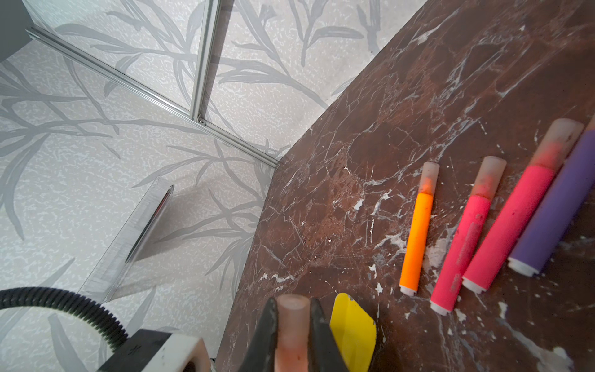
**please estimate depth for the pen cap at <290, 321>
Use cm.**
8 centimetres

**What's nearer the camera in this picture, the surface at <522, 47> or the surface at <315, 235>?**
the surface at <522, 47>

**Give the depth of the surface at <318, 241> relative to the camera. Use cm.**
39 centimetres

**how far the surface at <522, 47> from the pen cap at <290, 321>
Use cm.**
32 centimetres

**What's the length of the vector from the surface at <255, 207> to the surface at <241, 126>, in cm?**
33 centimetres

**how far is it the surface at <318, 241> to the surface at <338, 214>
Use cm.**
6 centimetres

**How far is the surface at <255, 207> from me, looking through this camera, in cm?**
91 centimetres

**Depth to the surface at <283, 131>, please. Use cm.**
83 centimetres

